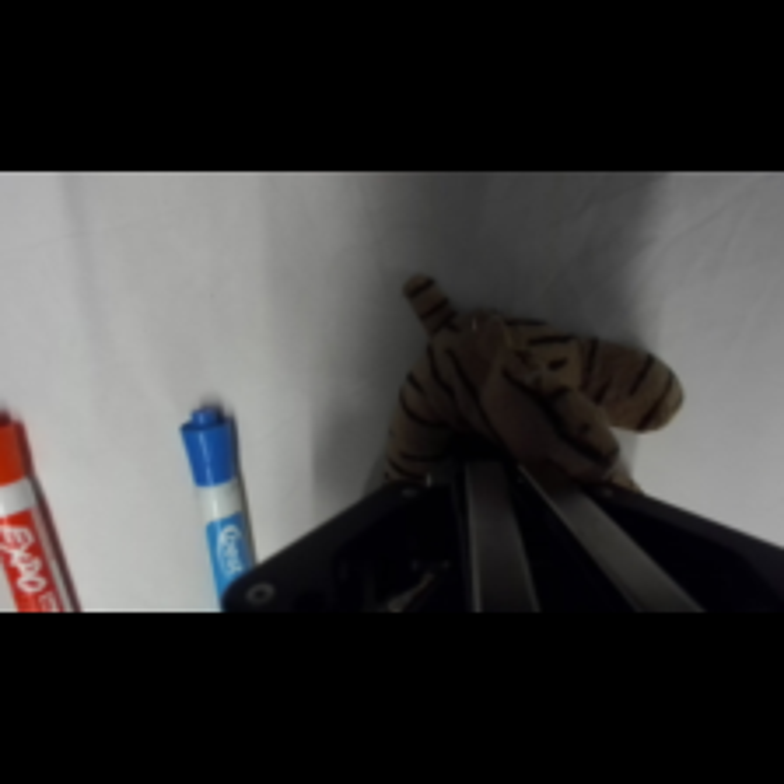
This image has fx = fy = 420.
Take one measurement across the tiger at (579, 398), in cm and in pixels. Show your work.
Physical span ~ 10.1 cm
Edge pixels: (408, 379), (679, 409)
Apparent span = sqrt((679 - 408)**2 + (409 - 379)**2) = 273 px
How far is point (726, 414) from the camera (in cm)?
16.9
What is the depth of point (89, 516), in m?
0.186
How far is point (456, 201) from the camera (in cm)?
15.1
